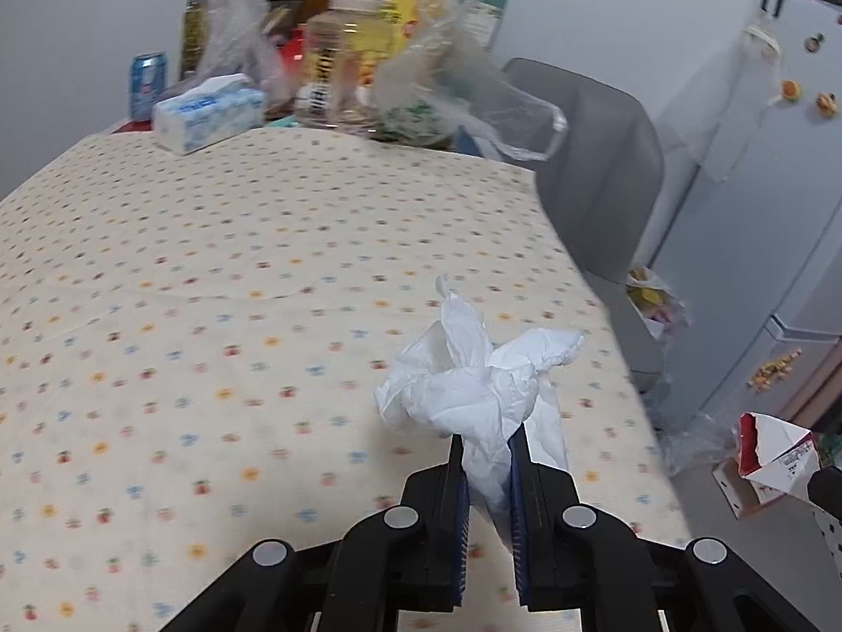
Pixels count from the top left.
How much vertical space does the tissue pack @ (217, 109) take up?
around 7.1 cm
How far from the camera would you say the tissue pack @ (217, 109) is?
around 39.6 cm
